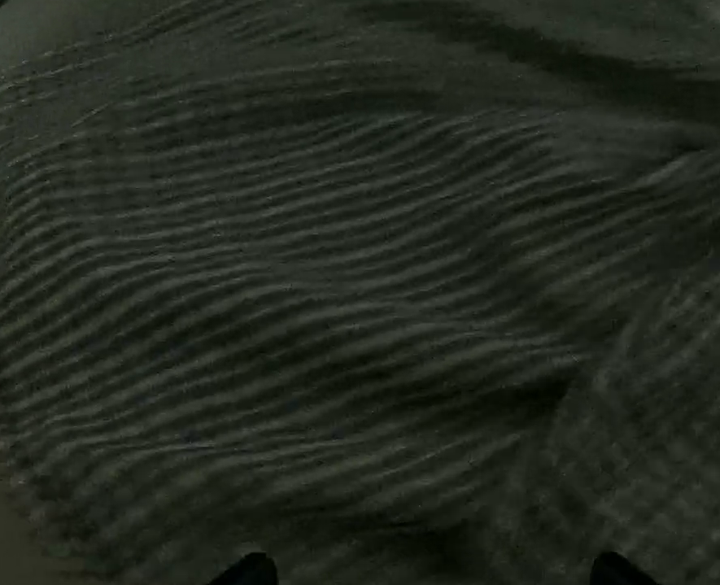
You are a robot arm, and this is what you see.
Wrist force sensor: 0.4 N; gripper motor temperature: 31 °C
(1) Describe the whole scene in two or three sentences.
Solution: The photo is very dim and is mostly filled by rumpled, dark grey-green cloth with wavy light and dark stripes. Towards the lower right, the cloth has a more mottled or checked look. Two dark tips, probably the gripper's fingers, poke up at the bottom edge.
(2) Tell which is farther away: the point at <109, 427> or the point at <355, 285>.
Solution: The point at <355, 285>.
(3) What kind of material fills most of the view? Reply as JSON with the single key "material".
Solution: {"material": "fabric"}
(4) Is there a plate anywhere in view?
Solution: No, there isn't.
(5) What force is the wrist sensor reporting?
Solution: 0.4 N
